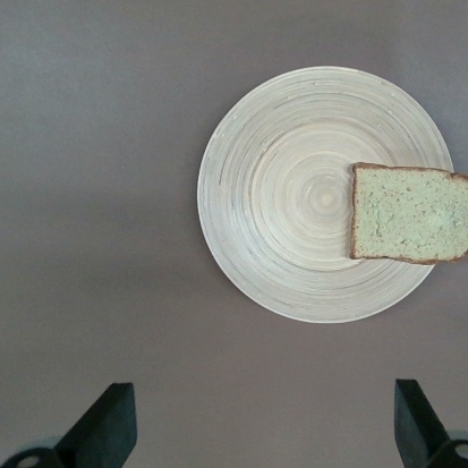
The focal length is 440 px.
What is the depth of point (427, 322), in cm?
57.0
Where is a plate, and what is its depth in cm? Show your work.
Position in the image: (274, 179)
Edges: (296, 319), (346, 68)
Size in pixels = √((346 − 296)² + (319 − 68)²) = 256 px
True size ≈ 29.9 cm
Depth = focal length × true size ÷ size in pixels = 440 × 29.9 ÷ 256 = 51.4 cm
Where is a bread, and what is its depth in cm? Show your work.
Position in the image: (416, 215)
Edges: (411, 261), (417, 168)
Size in pixels = √((417 − 411)² + (261 − 168)²) = 93 px
True size ≈ 10.7 cm
Depth = focal length × true size ÷ size in pixels = 440 × 10.7 ÷ 93 = 50.6 cm
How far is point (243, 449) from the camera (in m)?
0.602
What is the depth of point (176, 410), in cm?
59.4
